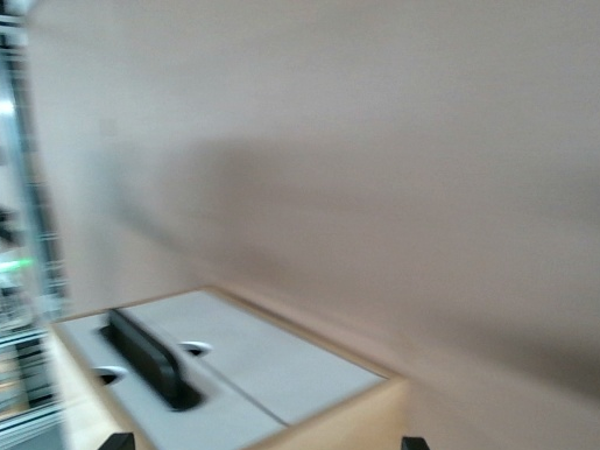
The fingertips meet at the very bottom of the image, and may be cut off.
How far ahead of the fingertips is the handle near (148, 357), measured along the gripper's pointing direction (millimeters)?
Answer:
203 millimeters.
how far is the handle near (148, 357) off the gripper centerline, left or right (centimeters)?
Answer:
11.3 centimeters to the left.
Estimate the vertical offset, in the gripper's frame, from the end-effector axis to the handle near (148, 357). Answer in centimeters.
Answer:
2.6 centimeters down.
